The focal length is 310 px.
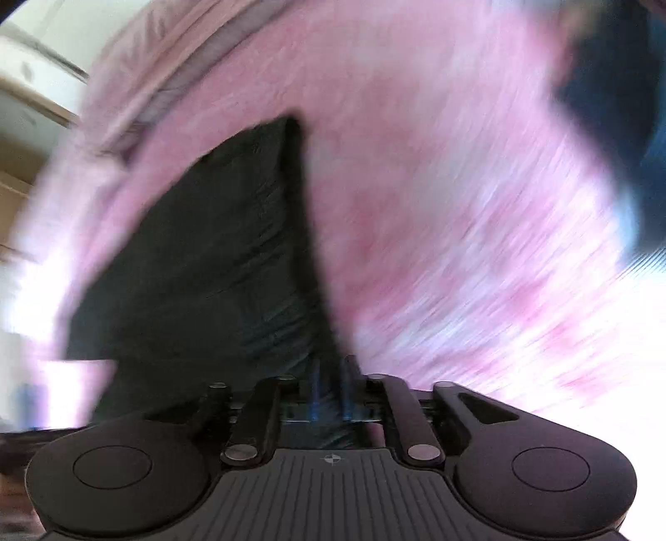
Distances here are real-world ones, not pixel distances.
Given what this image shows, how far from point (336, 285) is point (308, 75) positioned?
0.279 m

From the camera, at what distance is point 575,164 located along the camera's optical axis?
0.151 metres

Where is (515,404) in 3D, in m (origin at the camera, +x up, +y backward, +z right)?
(-0.061, -0.139, 0.097)

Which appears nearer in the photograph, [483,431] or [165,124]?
[483,431]

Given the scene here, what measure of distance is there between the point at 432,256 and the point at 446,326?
45mm

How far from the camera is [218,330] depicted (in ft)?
0.743

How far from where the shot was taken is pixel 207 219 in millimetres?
280

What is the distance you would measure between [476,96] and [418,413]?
0.250m

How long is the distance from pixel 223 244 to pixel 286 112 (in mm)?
171

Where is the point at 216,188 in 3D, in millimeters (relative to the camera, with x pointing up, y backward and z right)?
(102, -285, -118)

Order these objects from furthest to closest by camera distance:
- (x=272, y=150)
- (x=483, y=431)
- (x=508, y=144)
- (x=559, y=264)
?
(x=272, y=150) → (x=508, y=144) → (x=559, y=264) → (x=483, y=431)

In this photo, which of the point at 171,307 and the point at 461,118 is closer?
the point at 461,118

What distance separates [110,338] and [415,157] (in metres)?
0.411

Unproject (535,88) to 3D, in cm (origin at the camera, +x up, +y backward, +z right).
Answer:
(16.7, -17.7, 16.6)

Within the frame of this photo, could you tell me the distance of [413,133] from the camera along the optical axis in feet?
0.721

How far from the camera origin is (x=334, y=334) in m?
0.200

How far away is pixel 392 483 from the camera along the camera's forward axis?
49 mm

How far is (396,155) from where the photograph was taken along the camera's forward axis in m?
0.221

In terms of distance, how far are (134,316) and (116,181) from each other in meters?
0.407

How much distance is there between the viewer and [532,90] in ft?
0.585

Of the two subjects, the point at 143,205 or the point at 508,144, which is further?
the point at 143,205

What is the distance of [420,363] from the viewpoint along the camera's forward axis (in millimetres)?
171

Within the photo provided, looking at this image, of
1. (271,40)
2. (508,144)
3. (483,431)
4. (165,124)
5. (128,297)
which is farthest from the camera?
(165,124)
